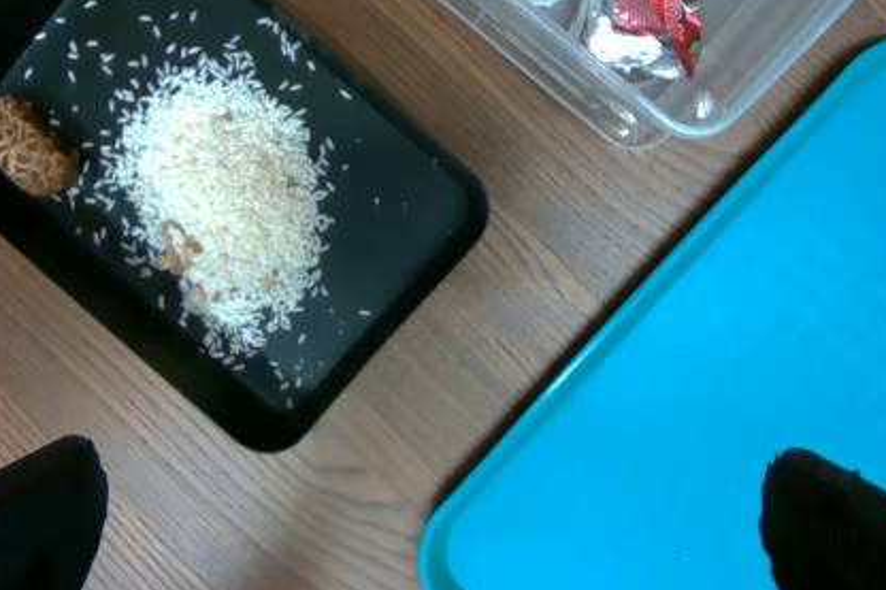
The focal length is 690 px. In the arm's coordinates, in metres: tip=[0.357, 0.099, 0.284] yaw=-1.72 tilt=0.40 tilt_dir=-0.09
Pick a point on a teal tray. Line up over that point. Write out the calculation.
Teal tray: at (867, 324)
Spot straight below the gripper: (448, 263)
Gap right in the image ≈ 0.230 m
Gap up in the image ≈ -0.031 m
Image right, in the arm's axes = (cos(yaw), sin(yaw)) = (cos(-1.72), sin(-1.72)) = (-0.149, -0.989)
Image up, in the arm's axes = (-sin(yaw), cos(yaw)) = (0.989, -0.149)
Move = gap right × image right + gap up × image up = 0.230 × (-0.149, -0.989) + (-0.031) × (0.989, -0.149) = (-0.065, -0.223) m
New position = tip + move = (0.357, 0.099) + (-0.065, -0.223) = (0.292, -0.124) m
Distance to move = √((-0.065)² + (-0.223)²) = 0.232 m
Lined up already (within 0.02 m)? 0.232 ≥ 0.02, so no
